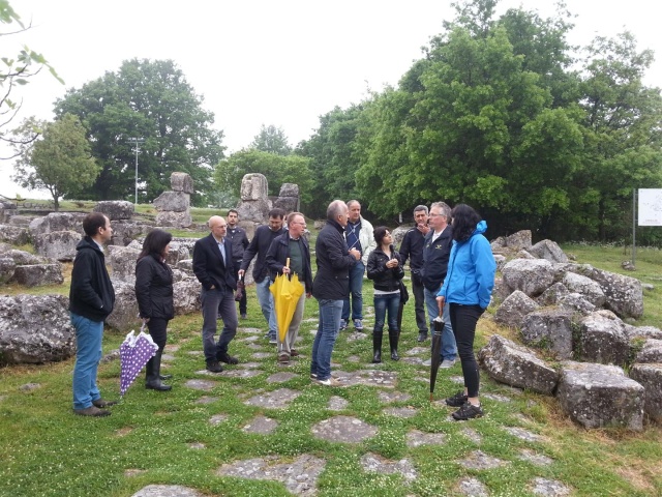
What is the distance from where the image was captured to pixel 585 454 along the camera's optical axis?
15.4ft

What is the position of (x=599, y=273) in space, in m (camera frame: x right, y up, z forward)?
(6.58, -0.62, 12.14)

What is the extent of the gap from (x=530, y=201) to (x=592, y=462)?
22712mm

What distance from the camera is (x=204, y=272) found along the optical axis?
22.2 feet

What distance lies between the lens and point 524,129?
74.9ft

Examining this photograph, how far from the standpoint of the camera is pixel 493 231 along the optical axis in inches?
1160

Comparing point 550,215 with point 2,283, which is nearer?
point 2,283

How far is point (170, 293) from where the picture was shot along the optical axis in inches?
248

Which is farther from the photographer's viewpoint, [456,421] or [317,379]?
[317,379]

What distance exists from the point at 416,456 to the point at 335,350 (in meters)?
3.60

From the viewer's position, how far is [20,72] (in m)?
3.28

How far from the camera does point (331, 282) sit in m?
6.16

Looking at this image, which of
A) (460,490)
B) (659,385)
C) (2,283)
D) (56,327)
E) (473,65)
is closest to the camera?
(460,490)

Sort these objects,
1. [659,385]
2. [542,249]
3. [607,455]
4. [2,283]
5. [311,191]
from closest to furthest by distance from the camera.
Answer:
[607,455], [659,385], [2,283], [542,249], [311,191]

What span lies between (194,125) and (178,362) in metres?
48.5

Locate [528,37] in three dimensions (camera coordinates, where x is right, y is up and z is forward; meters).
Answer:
(10.66, 11.38, 26.80)

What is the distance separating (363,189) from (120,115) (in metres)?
26.2

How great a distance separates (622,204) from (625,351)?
80.4 ft

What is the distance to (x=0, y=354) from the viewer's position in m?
6.85

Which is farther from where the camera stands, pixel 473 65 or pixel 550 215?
pixel 550 215

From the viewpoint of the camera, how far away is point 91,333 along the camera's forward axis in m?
5.38

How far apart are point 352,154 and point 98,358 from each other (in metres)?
34.7

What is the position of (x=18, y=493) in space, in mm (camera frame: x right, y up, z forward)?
(-2378, -1859, 3766)
